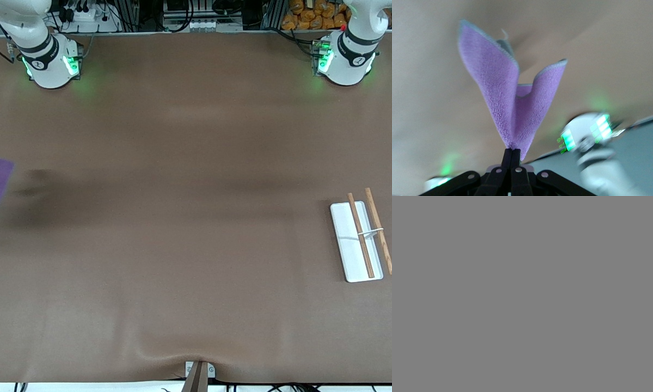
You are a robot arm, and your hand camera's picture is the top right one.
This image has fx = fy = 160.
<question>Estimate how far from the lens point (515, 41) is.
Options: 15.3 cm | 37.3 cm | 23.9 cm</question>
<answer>37.3 cm</answer>
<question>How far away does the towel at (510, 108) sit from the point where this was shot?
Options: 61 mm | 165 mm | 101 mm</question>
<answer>165 mm</answer>
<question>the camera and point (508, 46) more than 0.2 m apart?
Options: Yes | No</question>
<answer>Yes</answer>
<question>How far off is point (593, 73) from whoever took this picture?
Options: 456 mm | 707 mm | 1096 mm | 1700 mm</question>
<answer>456 mm</answer>
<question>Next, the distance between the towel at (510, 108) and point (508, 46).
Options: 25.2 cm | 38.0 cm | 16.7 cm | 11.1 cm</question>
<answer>25.2 cm</answer>
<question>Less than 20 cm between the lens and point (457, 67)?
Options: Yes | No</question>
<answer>No</answer>
